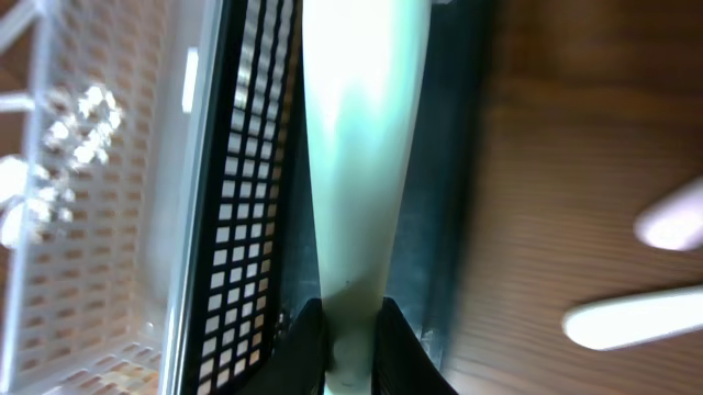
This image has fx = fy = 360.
1. How far is the spot at (293, 155) from me, looking through this camera? [inches]
9.6
2. Is the spot at (22, 32) less than 7.4 inches from the camera?
no
3. I want to know how far the spot at (555, 136) is from the camera. [inches]
8.1
